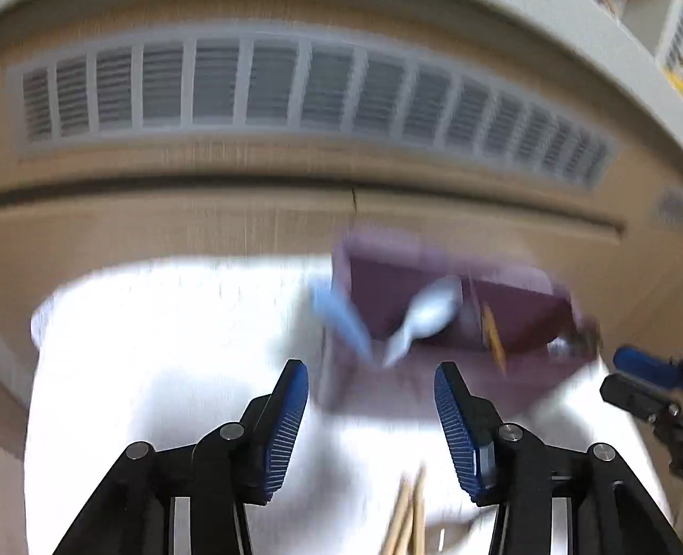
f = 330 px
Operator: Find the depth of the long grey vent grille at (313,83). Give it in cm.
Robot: about 19.1 centimetres
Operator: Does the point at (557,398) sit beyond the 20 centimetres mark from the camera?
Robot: yes
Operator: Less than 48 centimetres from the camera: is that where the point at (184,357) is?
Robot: yes
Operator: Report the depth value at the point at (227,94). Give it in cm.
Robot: about 18.4 centimetres
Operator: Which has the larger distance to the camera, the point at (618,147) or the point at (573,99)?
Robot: the point at (618,147)
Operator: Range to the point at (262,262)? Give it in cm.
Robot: about 29.4 centimetres
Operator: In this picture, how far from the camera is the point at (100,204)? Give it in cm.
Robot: about 21.9 centimetres
